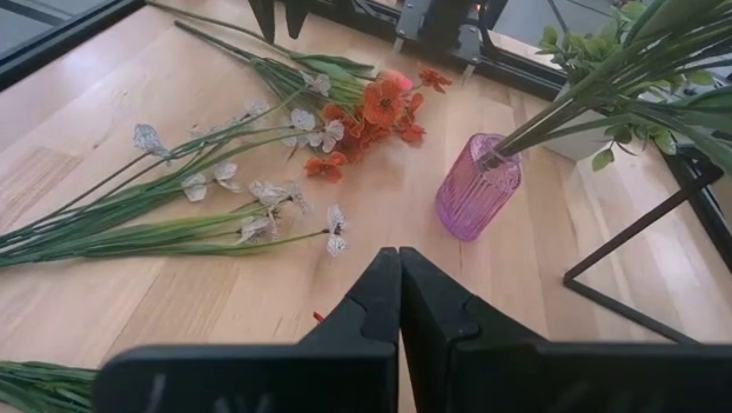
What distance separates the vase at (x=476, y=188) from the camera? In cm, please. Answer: 29.0 cm
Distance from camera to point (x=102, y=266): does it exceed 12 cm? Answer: yes
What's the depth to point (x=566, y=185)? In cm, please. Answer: 43.3 cm
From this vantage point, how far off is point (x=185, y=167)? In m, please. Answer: 0.289 m
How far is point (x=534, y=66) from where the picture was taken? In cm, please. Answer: 57.5 cm
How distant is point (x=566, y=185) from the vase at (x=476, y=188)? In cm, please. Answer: 20.3 cm
